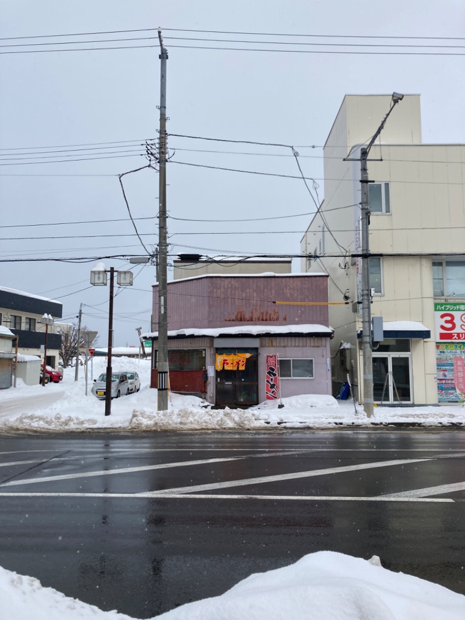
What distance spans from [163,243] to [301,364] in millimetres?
8855

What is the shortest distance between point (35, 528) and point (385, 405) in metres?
18.7

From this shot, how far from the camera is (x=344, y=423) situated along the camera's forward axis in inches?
671

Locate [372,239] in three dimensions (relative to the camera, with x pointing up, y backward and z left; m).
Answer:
(3.33, -22.31, -6.64)

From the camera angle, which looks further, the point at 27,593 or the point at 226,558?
the point at 226,558

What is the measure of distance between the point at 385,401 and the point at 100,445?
47.3 ft

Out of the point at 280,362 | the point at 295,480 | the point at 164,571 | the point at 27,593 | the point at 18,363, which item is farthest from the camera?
the point at 18,363

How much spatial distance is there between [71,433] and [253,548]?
38.8 feet

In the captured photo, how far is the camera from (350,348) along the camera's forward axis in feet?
77.1

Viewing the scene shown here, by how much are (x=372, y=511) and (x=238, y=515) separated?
71.8 inches

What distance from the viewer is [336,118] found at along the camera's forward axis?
1033 inches

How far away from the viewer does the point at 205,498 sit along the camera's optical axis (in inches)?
276

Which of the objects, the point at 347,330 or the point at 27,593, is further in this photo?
the point at 347,330

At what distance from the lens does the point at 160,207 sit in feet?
60.1

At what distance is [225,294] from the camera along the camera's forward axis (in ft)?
76.0

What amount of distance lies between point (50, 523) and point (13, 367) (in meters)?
35.0

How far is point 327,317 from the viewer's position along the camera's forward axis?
890 inches

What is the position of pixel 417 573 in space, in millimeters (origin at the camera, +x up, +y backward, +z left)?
(-2452, -4371, -1722)

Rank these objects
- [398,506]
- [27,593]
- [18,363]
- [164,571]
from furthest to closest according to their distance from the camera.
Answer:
[18,363] → [398,506] → [164,571] → [27,593]

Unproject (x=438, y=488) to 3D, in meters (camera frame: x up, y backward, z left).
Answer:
(-2.85, -7.49, -3.29)

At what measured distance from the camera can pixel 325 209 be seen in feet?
99.1

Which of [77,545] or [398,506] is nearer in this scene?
[77,545]

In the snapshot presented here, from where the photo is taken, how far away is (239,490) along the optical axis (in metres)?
7.48
